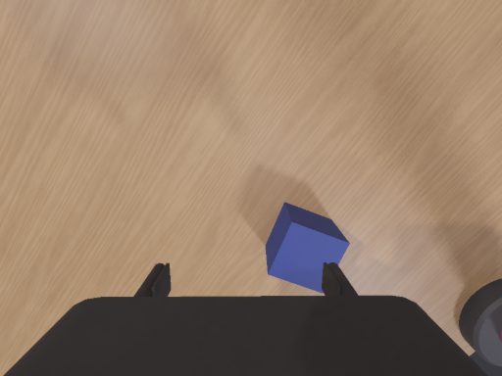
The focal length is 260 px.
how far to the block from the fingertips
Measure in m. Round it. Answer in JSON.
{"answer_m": 0.07}
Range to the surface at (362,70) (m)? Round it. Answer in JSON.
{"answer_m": 0.20}
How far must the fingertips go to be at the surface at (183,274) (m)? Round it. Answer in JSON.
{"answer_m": 0.13}
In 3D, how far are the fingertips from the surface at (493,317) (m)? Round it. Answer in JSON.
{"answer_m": 0.25}
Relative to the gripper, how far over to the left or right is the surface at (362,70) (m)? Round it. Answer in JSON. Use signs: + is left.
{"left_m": -0.09}
